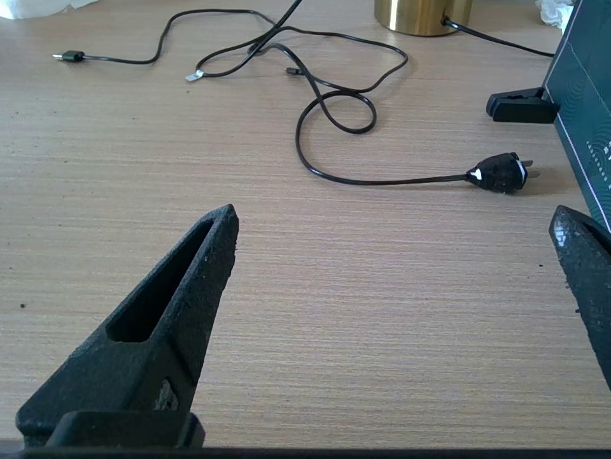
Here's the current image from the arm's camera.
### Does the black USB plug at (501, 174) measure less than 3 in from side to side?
Yes

